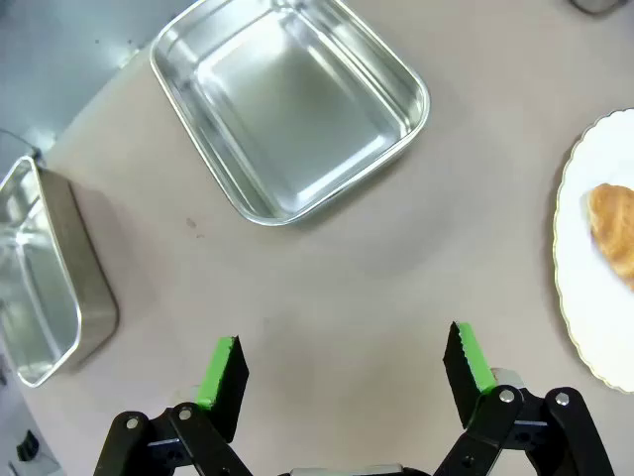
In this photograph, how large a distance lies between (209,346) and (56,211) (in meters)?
0.171

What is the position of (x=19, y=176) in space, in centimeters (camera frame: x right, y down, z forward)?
(-27.9, -6.3, 25.0)

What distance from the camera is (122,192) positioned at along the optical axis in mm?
274

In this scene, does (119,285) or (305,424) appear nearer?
(305,424)

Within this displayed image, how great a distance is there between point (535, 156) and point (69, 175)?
40.3 cm

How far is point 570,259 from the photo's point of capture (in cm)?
19.7

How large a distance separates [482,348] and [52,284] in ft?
1.228

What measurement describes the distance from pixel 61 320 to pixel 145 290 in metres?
0.113

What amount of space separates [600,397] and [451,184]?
203 millimetres

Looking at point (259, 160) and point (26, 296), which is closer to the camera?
point (259, 160)

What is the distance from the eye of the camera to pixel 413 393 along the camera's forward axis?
222 millimetres

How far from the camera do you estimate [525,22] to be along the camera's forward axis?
0.225m

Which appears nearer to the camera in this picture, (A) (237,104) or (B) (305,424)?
(B) (305,424)

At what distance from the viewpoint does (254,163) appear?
25.0 cm

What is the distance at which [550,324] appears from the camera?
0.207 meters

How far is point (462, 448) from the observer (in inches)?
2.81

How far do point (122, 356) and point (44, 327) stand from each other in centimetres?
10.8

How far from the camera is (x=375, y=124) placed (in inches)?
9.38

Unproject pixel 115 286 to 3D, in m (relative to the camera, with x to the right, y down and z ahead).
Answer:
(-0.170, 0.036, 0.269)

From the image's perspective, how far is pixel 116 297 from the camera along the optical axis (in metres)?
0.268

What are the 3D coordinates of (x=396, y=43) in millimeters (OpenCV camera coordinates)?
(62, -154, 243)
